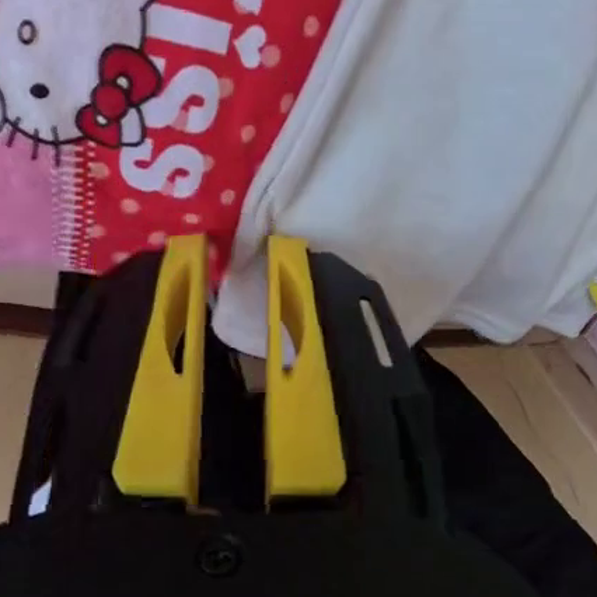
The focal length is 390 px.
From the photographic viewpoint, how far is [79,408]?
69 mm

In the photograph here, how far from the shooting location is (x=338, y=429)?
0.247 feet

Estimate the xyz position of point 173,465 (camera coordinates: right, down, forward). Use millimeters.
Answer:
(-21, 30, 65)

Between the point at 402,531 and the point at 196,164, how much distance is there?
124 mm

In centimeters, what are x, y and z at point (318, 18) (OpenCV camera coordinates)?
(1.0, -9.1, 10.9)

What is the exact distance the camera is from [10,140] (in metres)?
0.100

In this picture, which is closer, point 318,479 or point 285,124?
point 318,479

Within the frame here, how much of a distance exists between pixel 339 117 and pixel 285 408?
10.3cm

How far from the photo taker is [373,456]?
0.071m

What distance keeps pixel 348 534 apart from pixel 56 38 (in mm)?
139

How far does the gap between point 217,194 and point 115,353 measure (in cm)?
8.2

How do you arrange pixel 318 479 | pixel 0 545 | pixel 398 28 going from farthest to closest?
1. pixel 398 28
2. pixel 318 479
3. pixel 0 545

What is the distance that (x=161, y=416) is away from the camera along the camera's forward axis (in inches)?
2.81

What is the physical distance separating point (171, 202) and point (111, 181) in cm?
2.4

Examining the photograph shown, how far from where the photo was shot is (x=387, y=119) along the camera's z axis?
0.139 m

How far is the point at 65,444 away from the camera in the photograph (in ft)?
0.208

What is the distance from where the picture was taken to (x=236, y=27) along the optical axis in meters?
0.103

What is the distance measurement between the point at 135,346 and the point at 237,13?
10.2 centimetres

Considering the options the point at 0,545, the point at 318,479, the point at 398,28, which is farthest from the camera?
the point at 398,28

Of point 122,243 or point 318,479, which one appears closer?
point 318,479

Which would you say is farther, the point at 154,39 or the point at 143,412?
the point at 154,39

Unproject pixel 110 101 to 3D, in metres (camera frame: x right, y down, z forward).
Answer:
(-0.058, -0.061, 0.104)

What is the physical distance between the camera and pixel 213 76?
0.364ft
